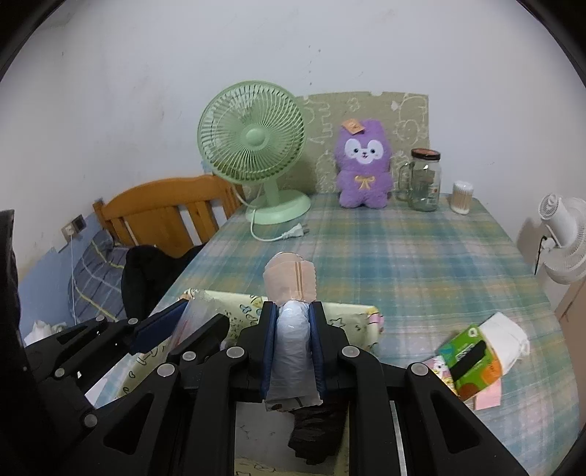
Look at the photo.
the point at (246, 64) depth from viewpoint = 43.8 centimeters
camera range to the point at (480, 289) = 25.5 centimeters
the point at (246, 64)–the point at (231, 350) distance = 65.5 centimeters
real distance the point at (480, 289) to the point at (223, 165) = 50.6 centimeters
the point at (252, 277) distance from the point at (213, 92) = 54.0 centimeters
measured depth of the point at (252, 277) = 38.1 centimeters
